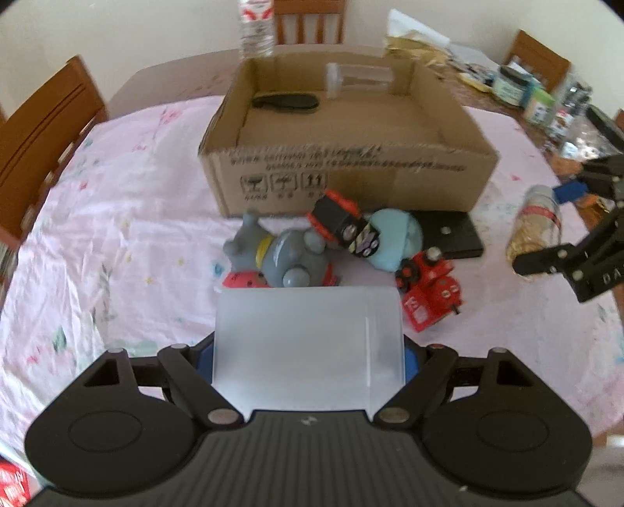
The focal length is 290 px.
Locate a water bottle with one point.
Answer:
[256,27]

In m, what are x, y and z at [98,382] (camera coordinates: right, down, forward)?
(-0.068, 0.039, 0.070)

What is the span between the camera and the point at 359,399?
0.10 meters

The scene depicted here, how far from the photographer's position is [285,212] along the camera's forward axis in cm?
25.3

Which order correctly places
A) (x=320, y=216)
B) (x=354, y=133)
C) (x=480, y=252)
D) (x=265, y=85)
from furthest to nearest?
1. (x=265, y=85)
2. (x=354, y=133)
3. (x=480, y=252)
4. (x=320, y=216)

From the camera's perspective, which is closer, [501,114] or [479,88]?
[501,114]

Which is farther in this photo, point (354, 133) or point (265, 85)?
point (265, 85)

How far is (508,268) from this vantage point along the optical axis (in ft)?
0.77

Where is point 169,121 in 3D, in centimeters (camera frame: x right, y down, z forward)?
(-20.1, -20.4, 34.9)

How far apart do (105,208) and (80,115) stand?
0.36 meters

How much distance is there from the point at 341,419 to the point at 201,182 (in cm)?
27.8

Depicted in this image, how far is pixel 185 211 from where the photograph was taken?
259 millimetres

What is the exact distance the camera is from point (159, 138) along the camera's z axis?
12.88 inches

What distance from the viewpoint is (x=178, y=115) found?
0.36 metres

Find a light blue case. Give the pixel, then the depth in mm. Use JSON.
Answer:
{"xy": [397, 242], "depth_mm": 220}

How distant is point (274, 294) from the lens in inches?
4.79

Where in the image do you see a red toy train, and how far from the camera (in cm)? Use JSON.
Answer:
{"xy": [429, 288], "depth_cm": 17.7}

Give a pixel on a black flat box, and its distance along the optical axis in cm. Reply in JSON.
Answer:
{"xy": [452, 233], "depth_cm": 24.2}

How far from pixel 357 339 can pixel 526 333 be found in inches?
7.72

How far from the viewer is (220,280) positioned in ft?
0.74

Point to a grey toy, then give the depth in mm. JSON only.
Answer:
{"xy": [281, 257], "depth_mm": 179}

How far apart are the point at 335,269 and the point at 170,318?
0.448 ft

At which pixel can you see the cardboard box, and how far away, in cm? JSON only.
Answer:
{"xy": [351, 167], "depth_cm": 21.1}
